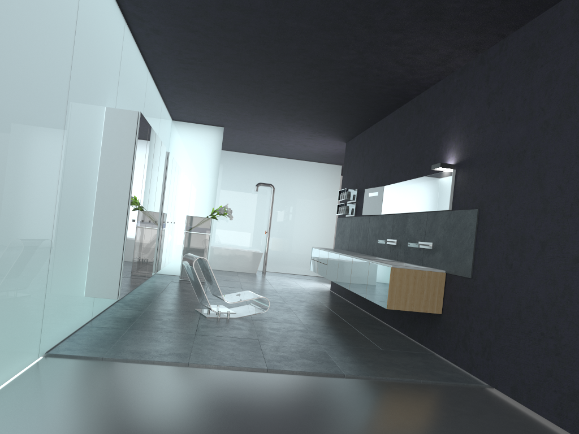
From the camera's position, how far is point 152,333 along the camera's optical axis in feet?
19.4

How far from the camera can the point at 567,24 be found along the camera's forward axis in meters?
4.56

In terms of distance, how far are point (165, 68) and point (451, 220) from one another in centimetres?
507

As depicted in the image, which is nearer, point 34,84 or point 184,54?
point 34,84

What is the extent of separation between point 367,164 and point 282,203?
6179 millimetres

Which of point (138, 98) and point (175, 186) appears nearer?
point (138, 98)

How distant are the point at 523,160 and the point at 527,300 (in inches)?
55.3

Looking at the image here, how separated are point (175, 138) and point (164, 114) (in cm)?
143

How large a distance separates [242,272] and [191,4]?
33.7ft

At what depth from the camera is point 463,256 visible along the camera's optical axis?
5.99m

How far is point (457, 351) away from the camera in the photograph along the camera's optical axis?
19.4 feet

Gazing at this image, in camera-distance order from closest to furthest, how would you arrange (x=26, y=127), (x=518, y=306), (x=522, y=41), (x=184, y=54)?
(x=26, y=127), (x=518, y=306), (x=522, y=41), (x=184, y=54)

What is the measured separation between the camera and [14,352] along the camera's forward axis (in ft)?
12.8

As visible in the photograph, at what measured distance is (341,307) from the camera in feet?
32.5

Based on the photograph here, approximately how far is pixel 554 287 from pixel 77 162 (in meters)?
4.59

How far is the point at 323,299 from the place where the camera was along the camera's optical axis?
1084cm

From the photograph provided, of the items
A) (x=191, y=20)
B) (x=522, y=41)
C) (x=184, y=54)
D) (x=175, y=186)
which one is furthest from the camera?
(x=175, y=186)

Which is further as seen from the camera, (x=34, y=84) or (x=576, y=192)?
(x=576, y=192)

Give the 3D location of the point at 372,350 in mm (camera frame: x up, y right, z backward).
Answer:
(-1534, 1047, -6294)

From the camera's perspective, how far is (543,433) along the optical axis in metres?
3.99

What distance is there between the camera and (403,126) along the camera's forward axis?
28.4 ft

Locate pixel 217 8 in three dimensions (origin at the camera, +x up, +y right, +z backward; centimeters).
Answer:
(248, -81, -566)

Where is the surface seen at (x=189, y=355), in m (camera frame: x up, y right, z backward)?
(-1.30, -1.02, -5.08)
